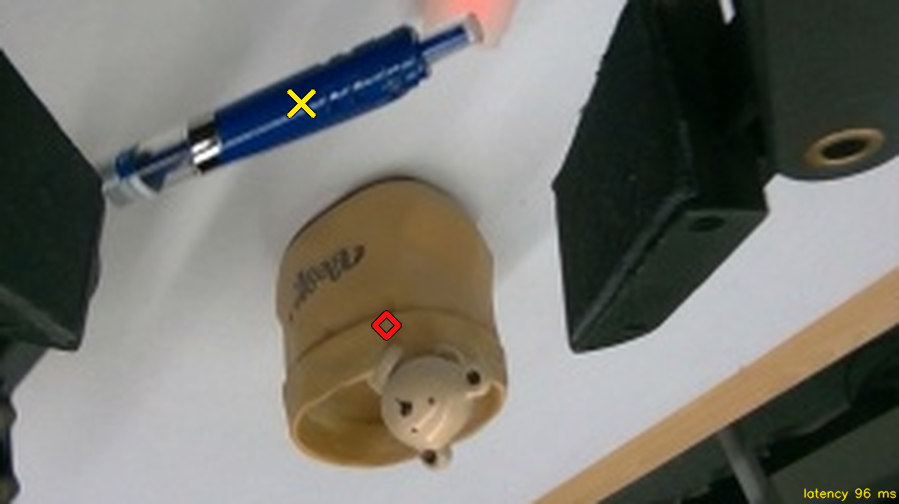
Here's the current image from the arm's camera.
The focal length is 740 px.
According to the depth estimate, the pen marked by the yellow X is 146 millimetres from the camera.
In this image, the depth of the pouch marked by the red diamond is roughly 237 millimetres.
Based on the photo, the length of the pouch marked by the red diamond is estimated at 107 millimetres.
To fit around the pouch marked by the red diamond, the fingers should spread 75 millimetres.
